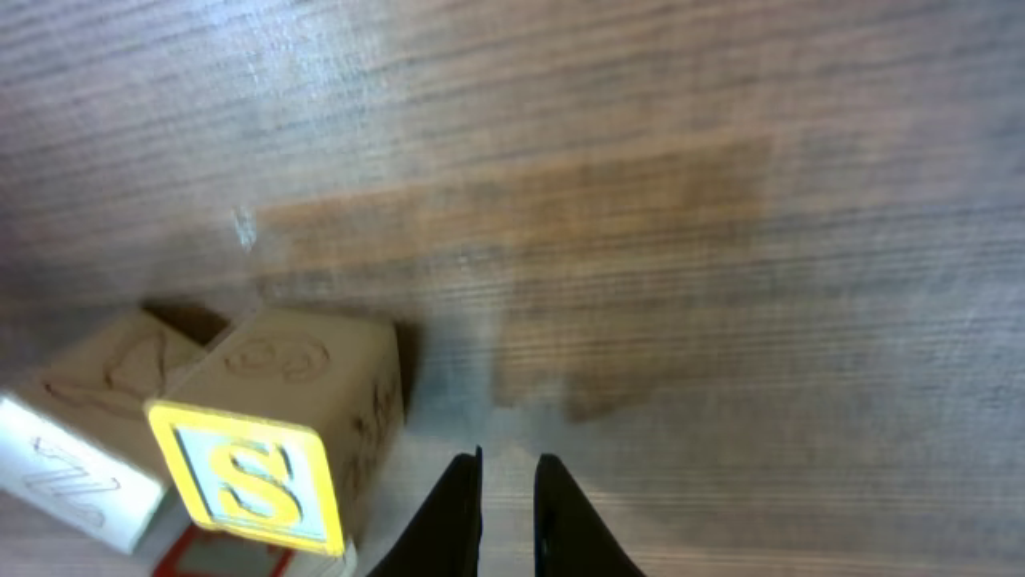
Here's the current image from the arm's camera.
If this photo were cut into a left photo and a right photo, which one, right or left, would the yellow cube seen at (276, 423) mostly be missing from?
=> right
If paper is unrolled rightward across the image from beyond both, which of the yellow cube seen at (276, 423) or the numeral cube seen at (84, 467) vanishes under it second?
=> the yellow cube
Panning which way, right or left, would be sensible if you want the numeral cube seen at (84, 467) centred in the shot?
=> left
